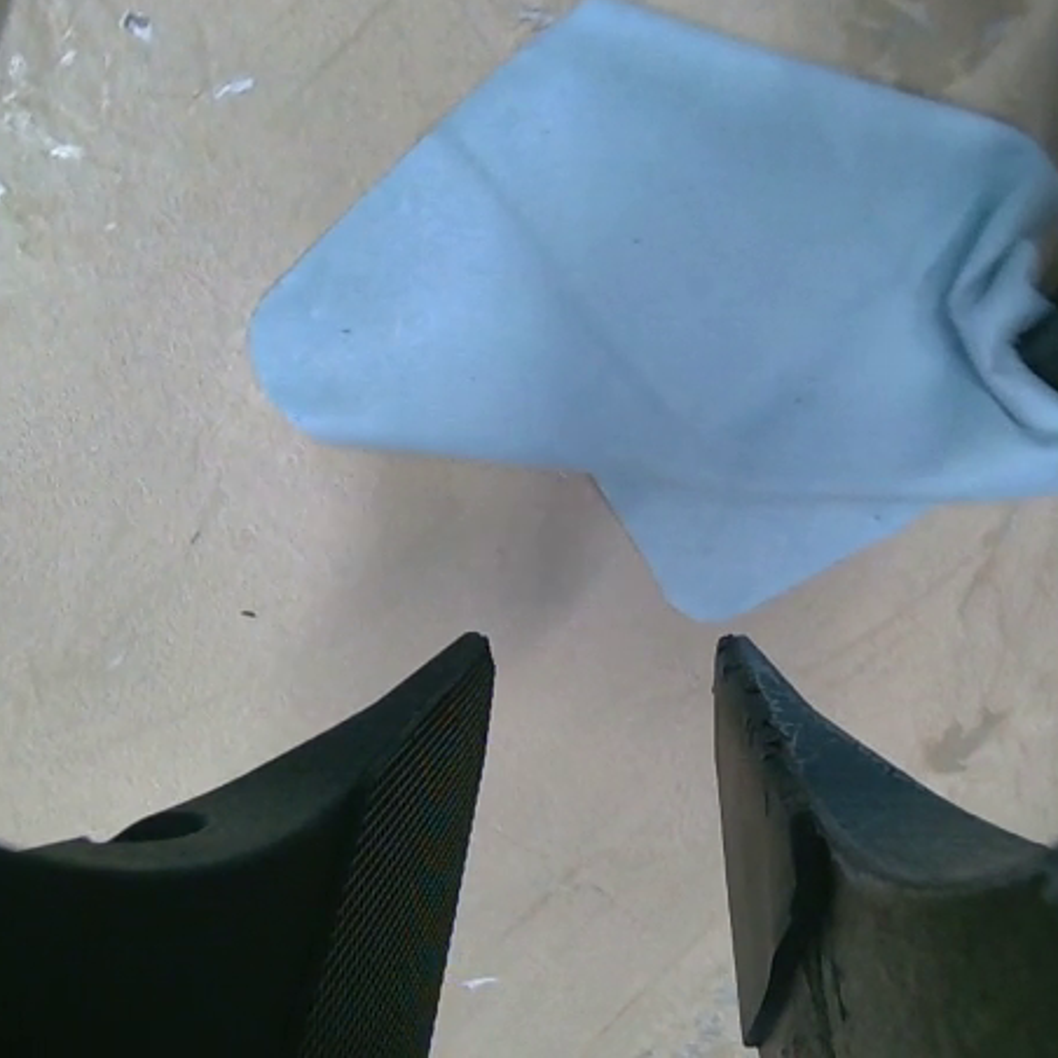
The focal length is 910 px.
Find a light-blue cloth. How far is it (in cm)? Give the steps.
Position in the image: (708, 272)
Endpoints: (622, 518), (833, 74)
Span in pixels = sqrt((833 - 622)^2 + (518 - 74)^2) = 492 px
Actual span ≈ 8.5 cm
Depth = focal length * actual span / span in pixels = 910 * 8.5 / 492 = 15.7 cm
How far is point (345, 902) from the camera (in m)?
0.08
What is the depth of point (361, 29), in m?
0.13
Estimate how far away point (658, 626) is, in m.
0.19
